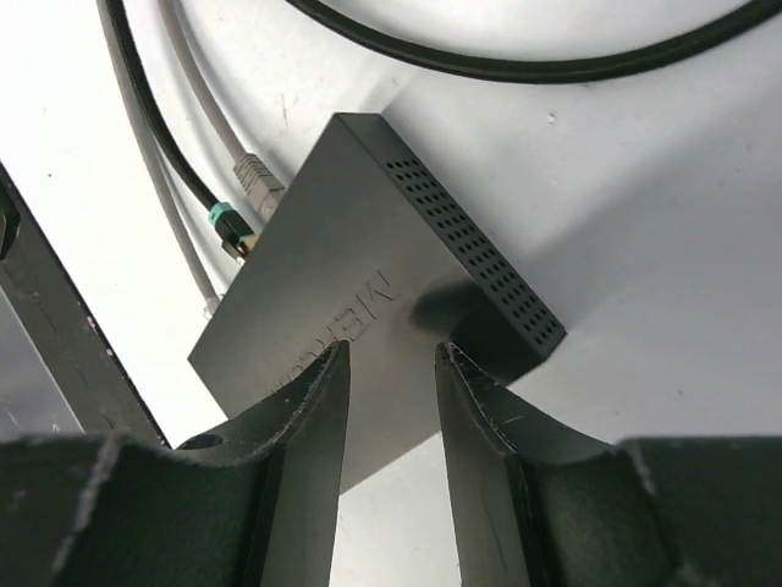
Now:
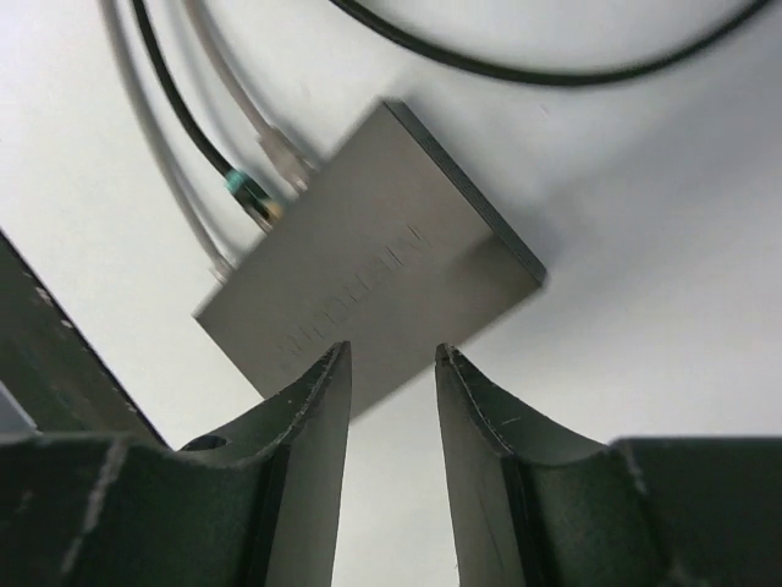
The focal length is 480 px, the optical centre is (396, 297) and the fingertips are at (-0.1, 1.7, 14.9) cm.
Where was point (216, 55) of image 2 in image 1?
[194, 73]
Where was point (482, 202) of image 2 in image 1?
[473, 241]
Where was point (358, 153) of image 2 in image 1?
[317, 180]
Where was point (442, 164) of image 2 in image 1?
[414, 191]
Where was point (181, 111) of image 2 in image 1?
[166, 139]
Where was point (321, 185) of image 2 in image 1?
[284, 218]
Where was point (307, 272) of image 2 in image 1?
[280, 317]
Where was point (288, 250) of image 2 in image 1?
[264, 286]
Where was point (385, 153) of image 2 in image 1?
[343, 176]
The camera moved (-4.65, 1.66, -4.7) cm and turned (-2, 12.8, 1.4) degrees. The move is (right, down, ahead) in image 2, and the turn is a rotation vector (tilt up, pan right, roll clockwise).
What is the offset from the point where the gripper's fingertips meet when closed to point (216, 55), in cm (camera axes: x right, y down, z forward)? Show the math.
Match in image 1: (194, 73)
Lens distortion: small
Corrected for the turn = (194, 73) rotated by (2, -12.8, -1.4) degrees = (40, 27)
Parallax in x = 40 - 216 = -176 px
Pixels from centre = 40 - 396 = -356 px
Depth = (focal length * move right - pixels from centre * move ahead) / parallax = (480 * (-4.65) - (-356) * (-4.7)) / (-176) = (-2232 - 1673.2) / (-176) = -3905.2 / (-176) = 22.2 cm
Right of the camera = (x - centre x) * depth / focal length = (216 - 396) * 22.2 / 480 = -8.3 cm
Down from the camera = (y - centre y) * depth / focal length = (55 - 297) * 22.2 / 480 = -11.2 cm
From the fingertips = (right, down, depth) - fingertips = (-8.3, -11.2, 22.2) - (-0.1, 1.7, 14.9) = (-8.2, -12.9, 7.3) cm
Between the fingers? no
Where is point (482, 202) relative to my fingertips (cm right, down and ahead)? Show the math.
Match in image 1: (473, 241)
Lens distortion: small
Corrected for the turn = (473, 241) rotated by (2, -12.8, -1.4) degrees = (364, 224)
Parallax in x = 364 - 482 = -118 px
Pixels from centre = 364 - 396 = -32 px
Depth = (focal length * move right - pixels from centre * move ahead) / parallax = (480 * (-4.65) - (-32) * (-4.7)) / (-118) = (-2232 - 150.4) / (-118) = -2382.4 / (-118) = 20.2 cm
Right of the camera = (x - centre x) * depth / focal length = (482 - 396) * 20.2 / 480 = 3.6 cm
Down from the camera = (y - centre y) * depth / focal length = (202 - 297) * 20.2 / 480 = -4.0 cm
From the fingertips = (right, down, depth) - fingertips = (3.6, -4.0, 20.2) - (-0.1, 1.7, 14.9) = (3.7, -5.7, 5.3) cm
Between the fingers? no
